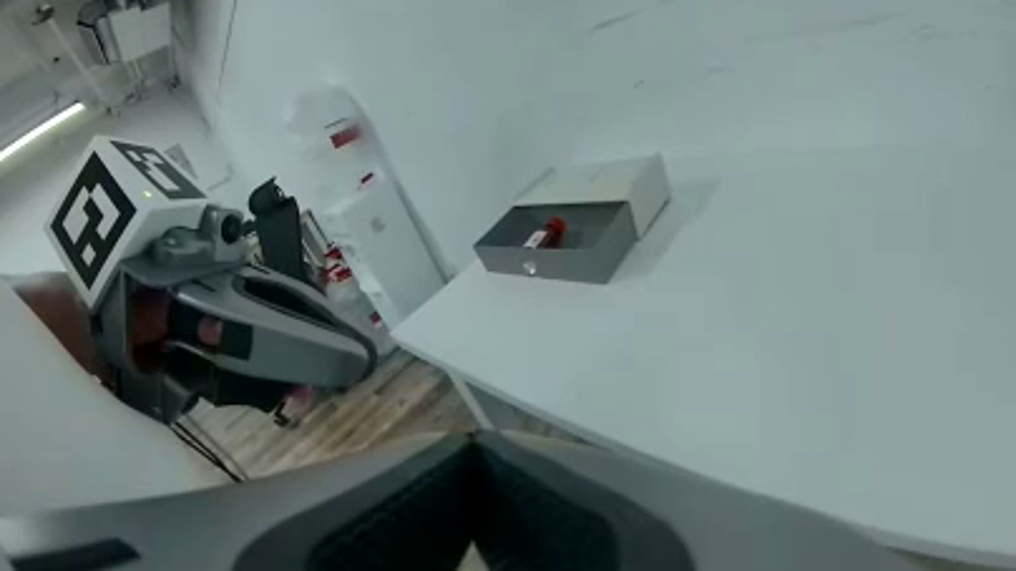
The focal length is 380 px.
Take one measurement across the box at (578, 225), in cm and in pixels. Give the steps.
True size: about 27.4 cm
Edges: (484, 237), (656, 216)
Size in pixels = sqrt((656 - 484)^2 + (237 - 216)^2) = 173 px
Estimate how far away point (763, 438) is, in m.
0.22
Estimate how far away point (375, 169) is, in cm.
125.8
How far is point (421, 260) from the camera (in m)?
1.38
